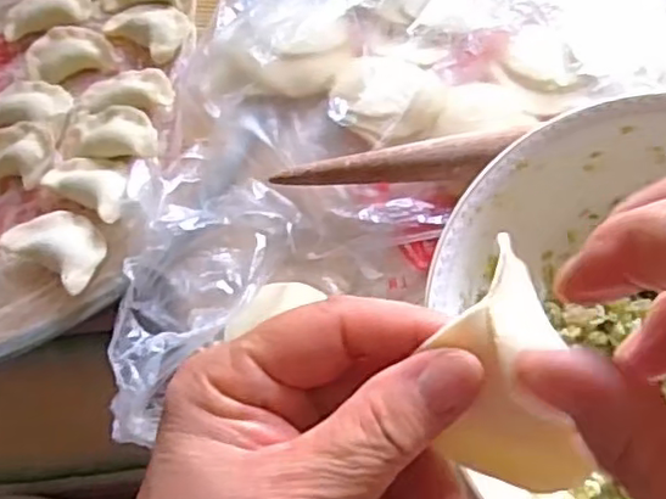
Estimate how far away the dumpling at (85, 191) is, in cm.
39.8
